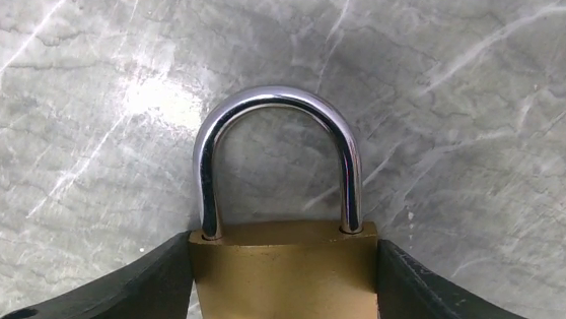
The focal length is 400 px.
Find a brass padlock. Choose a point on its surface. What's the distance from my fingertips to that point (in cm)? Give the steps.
Where the fingertips would meet: pixel (288, 246), depth ≈ 14.9 cm
Brass padlock: pixel (286, 288), depth ≈ 13.6 cm
Ahead = object depth - fingertip depth = 13.6 - 14.9 = -1.3 cm
Right of the fingertips ≈ 0.0 cm
Down from the fingertips ≈ 1.3 cm
Total distance = √(ahead² + right² + down²) = √((-1.3)² + 0.0² + 1.3²) = 1.8 cm
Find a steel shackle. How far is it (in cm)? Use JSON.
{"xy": [263, 97], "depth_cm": 12.6}
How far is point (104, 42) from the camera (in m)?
0.123
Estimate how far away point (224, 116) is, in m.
0.129
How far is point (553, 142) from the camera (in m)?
0.134
